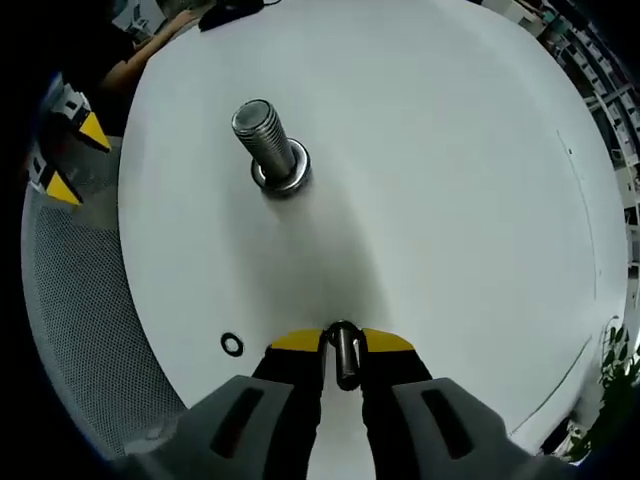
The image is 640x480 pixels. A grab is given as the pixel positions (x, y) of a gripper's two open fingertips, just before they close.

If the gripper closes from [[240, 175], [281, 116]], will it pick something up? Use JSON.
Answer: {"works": true}

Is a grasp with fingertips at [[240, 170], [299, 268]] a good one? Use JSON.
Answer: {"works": false, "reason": "finger_hits_object"}

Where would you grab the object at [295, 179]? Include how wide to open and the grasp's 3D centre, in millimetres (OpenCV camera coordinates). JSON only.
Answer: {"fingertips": [[236, 173], [307, 131]], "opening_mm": 42, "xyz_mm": [-31, -44, 97]}

